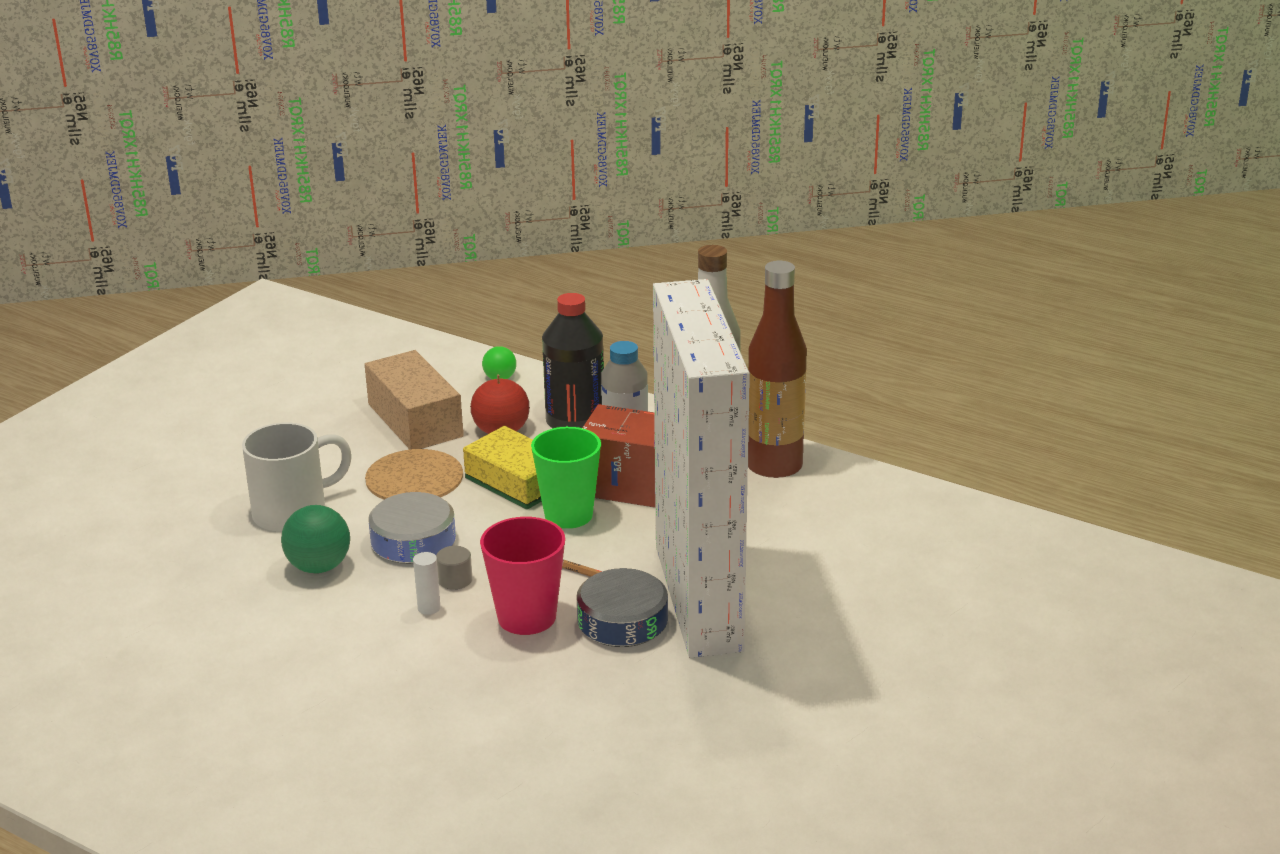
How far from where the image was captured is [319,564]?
70.70 inches

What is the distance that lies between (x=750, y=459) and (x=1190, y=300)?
261.7cm

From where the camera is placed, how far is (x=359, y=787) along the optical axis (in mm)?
1556

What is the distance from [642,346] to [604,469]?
2.240 m

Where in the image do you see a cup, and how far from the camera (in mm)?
(567,474), 1846 mm

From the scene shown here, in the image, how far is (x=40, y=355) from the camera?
414.5cm

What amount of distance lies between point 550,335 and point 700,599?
1.481 feet

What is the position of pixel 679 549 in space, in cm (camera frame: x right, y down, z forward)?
(3.6, 11.1, 169.7)

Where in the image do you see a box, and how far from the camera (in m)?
(701, 465), 1.599 m

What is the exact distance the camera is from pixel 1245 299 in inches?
169.42

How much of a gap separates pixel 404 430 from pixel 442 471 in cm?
7.7

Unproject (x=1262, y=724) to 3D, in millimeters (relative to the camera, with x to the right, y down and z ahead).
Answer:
(537, 257, 1610)

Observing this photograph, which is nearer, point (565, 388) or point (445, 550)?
point (445, 550)

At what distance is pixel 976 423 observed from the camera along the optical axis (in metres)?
3.833

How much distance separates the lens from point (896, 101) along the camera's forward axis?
453.1 centimetres

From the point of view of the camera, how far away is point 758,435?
6.396 ft

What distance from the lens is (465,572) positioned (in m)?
1.794

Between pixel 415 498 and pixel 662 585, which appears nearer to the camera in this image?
pixel 662 585

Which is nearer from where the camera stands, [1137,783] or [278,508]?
[1137,783]
